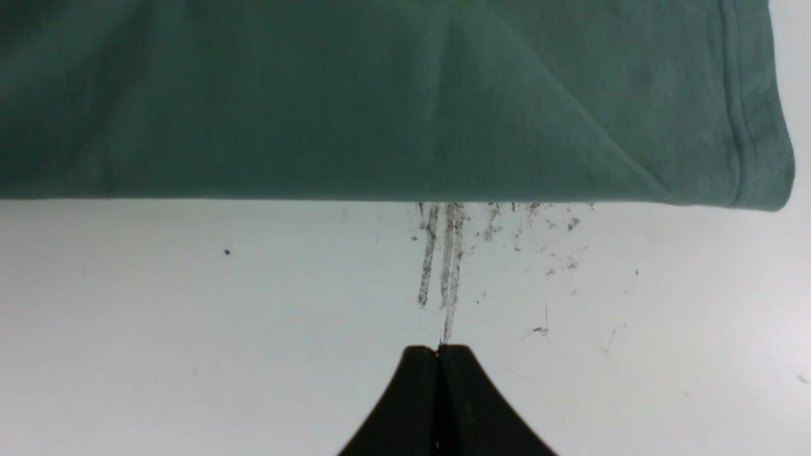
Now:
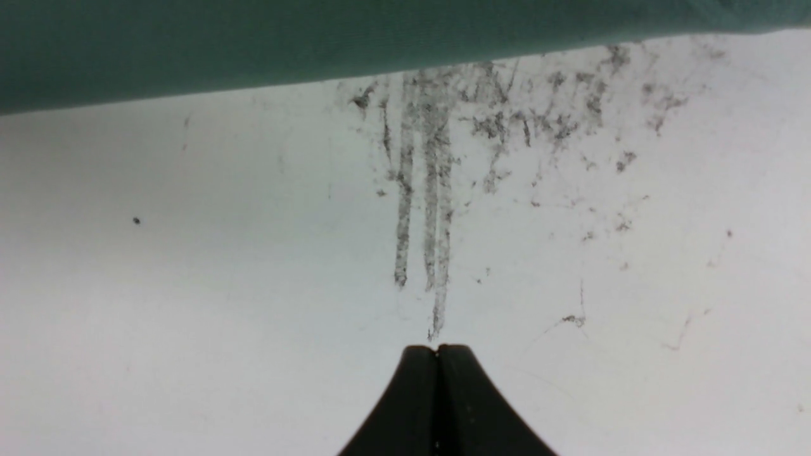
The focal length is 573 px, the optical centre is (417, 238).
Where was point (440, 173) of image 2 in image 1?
[455, 226]
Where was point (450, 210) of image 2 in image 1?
[460, 251]
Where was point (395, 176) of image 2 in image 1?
[425, 227]
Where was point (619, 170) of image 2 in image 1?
[569, 229]
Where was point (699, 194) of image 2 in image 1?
[618, 247]
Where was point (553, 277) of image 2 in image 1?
[527, 299]
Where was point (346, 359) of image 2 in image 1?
[376, 361]
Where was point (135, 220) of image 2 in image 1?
[225, 251]
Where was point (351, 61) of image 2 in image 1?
[402, 151]
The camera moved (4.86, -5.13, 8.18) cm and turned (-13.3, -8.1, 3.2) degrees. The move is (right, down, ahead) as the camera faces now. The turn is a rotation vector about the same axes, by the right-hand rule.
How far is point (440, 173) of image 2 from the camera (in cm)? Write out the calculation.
In image 1: (455, 226)
Lens distortion: small
With the camera's turn undone = (455, 226) rotated by (13.3, 8.1, -3.2) degrees = (536, 83)
Parallax in x = 536 - 440 = 96 px
Pixels from centre = 536 - 417 = 119 px
Depth = (focal length * move right - pixels from centre * move ahead) / parallax = (573 * 4.86 - 119 * 8.18) / 96 = (2784.78 - 973.42) / 96 = 1811.36 / 96 = 18.9 cm
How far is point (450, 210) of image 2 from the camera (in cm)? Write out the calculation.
In image 1: (460, 251)
Lens distortion: small
With the camera's turn undone = (460, 251) rotated by (13.3, 8.1, -3.2) degrees = (542, 110)
Parallax in y = 110 - 210 = -100 px
Pixels from centre = 110 - 238 = -128 px
Depth = (focal length * move down - pixels from centre * move ahead) / parallax = (573 * (-5.13) - (-128) * 8.18) / (-100) = (-2939.49 - (-1047.04)) / (-100) = -1892.45 / (-100) = 18.9 cm
